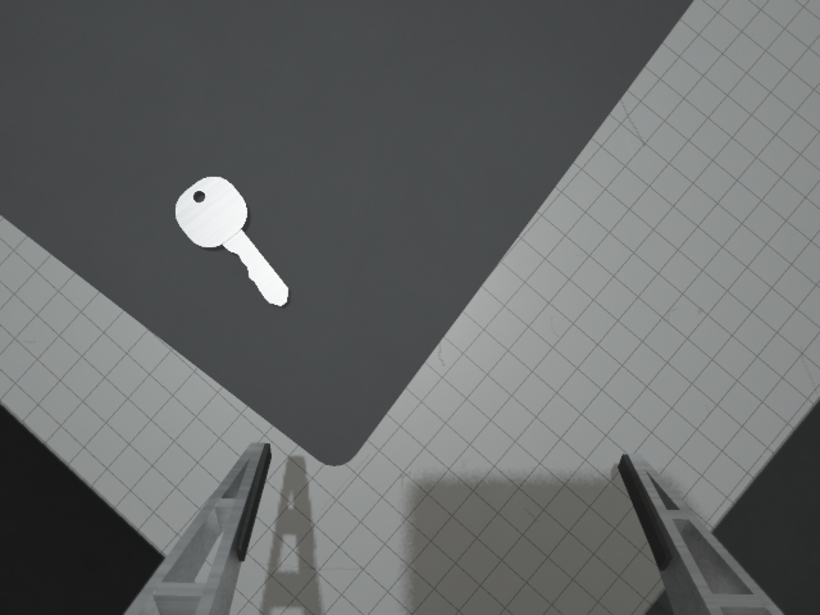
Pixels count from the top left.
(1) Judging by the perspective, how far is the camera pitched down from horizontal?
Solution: 86°
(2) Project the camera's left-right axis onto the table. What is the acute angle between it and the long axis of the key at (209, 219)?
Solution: 51°
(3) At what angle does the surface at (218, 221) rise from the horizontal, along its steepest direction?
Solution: 0°
